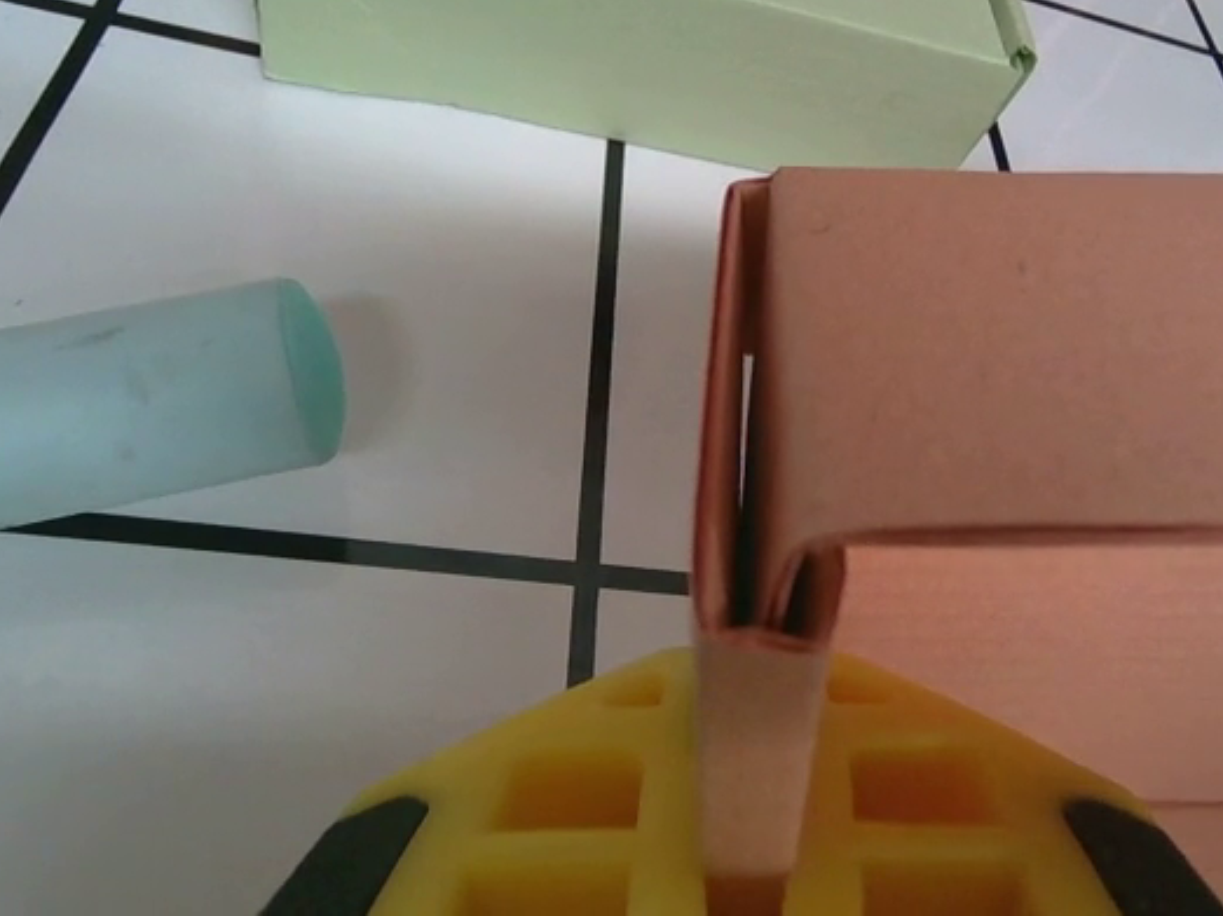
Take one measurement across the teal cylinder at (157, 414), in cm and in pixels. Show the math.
True span ≈ 2.3 cm
Opposite edges: (138, 306), (172, 492)
Span in the image = √((172 - 138)² + (492 - 306)²) = 189 px
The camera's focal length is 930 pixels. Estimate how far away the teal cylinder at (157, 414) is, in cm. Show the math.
Depth = focal length · true span / span in the image = 930 · 2.3 / 189 = 11.3 cm
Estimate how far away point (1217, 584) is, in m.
0.11
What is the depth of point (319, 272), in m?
0.16
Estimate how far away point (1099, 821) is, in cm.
6.1
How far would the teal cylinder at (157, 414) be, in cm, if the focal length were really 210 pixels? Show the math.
Depth = focal length · true span / span in the image = 210 · 2.3 / 189 = 2.6 cm
